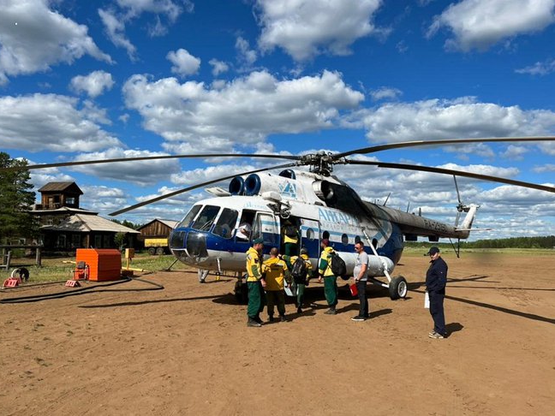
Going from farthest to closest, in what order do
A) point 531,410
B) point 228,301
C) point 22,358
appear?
point 228,301, point 22,358, point 531,410

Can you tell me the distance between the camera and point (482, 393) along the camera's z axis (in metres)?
5.20

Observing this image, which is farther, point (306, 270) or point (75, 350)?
point (306, 270)

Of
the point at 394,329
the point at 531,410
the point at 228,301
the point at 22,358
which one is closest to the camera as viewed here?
the point at 531,410

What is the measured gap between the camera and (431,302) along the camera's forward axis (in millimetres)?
8207

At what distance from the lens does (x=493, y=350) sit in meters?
7.25

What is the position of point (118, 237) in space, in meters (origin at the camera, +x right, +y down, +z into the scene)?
(-20.94, 3.91, 53.02)

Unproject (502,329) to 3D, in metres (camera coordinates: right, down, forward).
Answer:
(4.99, 2.71, 8.98)

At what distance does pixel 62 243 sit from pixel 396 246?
43.2 metres

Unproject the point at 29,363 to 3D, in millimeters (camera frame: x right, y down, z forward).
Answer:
(-3647, 2288, 5909)

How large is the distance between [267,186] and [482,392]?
7649 mm

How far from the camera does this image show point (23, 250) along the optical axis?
129 feet

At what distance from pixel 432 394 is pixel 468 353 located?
2.29 metres

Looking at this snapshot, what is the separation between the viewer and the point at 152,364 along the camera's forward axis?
6061mm

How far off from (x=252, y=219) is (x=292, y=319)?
283 centimetres

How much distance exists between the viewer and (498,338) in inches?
322

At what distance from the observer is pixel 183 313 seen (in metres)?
9.90

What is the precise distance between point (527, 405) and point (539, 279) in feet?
74.2

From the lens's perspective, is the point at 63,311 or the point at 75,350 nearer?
the point at 75,350

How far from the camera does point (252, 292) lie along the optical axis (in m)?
8.64

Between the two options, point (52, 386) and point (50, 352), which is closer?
point (52, 386)

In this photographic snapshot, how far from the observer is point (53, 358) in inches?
244

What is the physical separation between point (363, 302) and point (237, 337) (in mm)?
3389
